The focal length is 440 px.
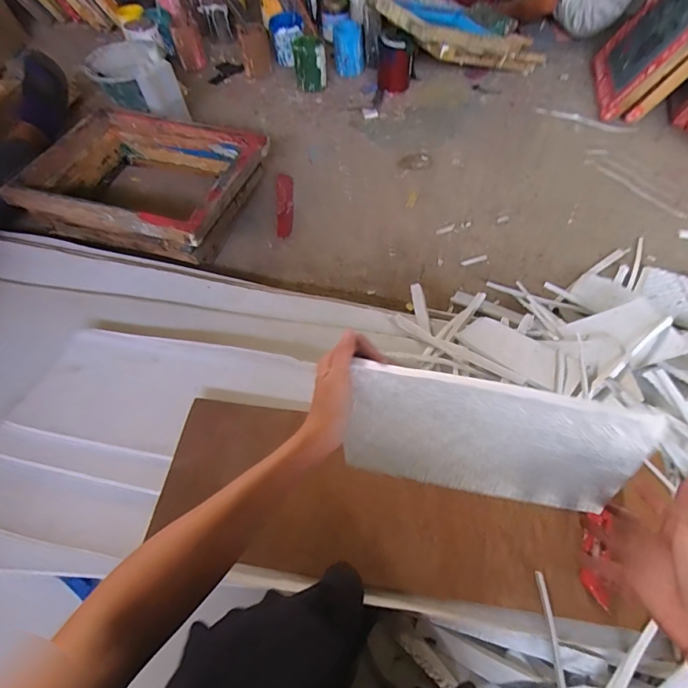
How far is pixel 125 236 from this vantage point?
3.334 feet

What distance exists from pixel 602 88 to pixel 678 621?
1491mm

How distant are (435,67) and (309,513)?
1.491 m

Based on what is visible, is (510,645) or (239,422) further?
(239,422)

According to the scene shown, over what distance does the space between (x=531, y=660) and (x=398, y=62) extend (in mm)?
1526

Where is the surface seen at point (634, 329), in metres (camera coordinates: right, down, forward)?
(0.495, -0.025, 0.745)

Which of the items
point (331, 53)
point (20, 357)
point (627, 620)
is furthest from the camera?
point (331, 53)

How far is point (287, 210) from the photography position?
1.129 metres

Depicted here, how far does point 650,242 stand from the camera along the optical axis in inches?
39.32

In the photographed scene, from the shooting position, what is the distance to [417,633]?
0.560m

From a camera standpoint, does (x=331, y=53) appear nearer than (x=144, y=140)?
No

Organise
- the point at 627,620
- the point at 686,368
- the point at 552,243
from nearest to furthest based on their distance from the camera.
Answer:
1. the point at 627,620
2. the point at 686,368
3. the point at 552,243

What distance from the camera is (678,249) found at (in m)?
0.979

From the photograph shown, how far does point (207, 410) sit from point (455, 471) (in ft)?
1.348

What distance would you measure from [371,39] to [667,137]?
0.961m

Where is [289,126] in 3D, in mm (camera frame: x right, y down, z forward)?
(-171, -679, 1366)

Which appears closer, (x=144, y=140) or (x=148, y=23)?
(x=144, y=140)

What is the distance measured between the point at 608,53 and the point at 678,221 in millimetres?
720

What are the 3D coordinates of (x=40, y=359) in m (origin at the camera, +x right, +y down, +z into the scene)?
(-0.552, 0.028, 0.794)

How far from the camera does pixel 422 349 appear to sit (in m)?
0.789

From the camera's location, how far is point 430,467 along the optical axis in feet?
1.554

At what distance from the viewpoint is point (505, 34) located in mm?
1378

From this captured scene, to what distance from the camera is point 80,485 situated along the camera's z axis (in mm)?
637
